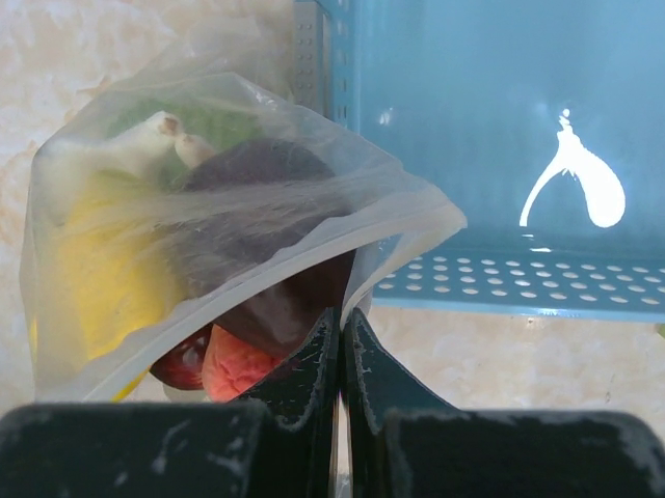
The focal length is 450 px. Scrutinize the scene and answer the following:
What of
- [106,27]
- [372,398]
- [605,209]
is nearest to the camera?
[372,398]

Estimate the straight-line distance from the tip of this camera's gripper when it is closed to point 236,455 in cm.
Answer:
11.8

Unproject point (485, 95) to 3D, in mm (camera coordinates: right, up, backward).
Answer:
(94, 94, -270)

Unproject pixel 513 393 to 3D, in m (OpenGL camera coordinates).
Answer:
(0.133, -0.106, -0.320)

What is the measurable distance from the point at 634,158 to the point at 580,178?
0.108 feet

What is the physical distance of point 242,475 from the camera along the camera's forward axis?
0.101ft

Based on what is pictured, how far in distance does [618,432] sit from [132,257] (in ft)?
0.650

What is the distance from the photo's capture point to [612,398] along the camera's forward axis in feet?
1.007

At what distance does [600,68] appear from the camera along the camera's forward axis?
254mm

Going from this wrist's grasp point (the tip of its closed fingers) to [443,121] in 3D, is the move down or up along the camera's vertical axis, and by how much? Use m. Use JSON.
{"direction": "up", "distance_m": 0.101}

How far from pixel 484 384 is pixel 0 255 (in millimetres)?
393

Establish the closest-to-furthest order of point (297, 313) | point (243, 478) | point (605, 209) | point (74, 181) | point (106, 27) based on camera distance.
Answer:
1. point (243, 478)
2. point (297, 313)
3. point (74, 181)
4. point (605, 209)
5. point (106, 27)

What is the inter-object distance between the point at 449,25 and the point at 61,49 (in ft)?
0.855

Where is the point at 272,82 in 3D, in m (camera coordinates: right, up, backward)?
(-0.038, 0.107, -0.292)

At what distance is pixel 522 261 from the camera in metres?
0.273

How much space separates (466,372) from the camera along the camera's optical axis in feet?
1.060

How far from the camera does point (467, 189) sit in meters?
0.286

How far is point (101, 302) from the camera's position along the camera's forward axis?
0.199m

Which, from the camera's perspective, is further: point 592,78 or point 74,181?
point 592,78

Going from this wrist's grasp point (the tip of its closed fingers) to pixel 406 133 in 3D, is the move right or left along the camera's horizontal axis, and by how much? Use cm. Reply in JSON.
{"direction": "right", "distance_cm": 4.4}

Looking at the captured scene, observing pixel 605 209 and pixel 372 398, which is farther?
pixel 605 209

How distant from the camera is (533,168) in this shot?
275 mm

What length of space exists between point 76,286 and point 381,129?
0.191 m

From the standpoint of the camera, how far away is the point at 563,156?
27.0 centimetres

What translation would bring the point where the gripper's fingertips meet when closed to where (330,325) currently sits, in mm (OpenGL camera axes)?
(-4, 1, 29)

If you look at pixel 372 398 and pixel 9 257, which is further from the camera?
pixel 9 257
